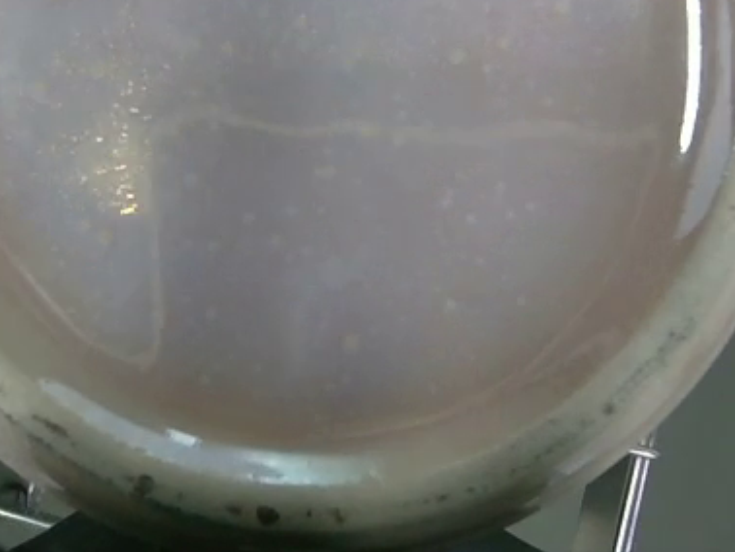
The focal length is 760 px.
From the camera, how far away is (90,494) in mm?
73

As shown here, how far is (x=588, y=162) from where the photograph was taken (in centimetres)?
9.1

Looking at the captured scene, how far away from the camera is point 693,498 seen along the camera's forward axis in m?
0.526

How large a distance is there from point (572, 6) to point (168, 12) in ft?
0.155

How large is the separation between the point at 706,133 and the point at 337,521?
0.192 feet

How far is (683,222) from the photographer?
0.087 meters

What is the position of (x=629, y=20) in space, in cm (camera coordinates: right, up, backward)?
(3.0, 2.9, -9.2)

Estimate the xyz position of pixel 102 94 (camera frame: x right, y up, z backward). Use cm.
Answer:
(-3.1, 2.1, -8.7)

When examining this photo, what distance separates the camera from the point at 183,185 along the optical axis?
86 mm

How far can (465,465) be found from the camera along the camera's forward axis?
3.05 inches

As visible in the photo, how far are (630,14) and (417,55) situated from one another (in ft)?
0.082

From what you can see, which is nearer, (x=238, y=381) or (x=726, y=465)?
(x=238, y=381)

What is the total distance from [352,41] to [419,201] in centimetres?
2.0

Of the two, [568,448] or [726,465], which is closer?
[568,448]

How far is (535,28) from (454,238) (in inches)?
1.05

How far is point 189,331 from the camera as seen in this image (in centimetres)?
8.4

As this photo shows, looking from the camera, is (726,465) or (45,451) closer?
(45,451)

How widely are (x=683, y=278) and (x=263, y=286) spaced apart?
45 millimetres

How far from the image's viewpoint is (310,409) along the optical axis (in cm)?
8.5

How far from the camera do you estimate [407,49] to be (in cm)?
9.0

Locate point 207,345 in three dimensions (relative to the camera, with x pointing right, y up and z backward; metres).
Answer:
(-0.018, -0.008, -0.084)
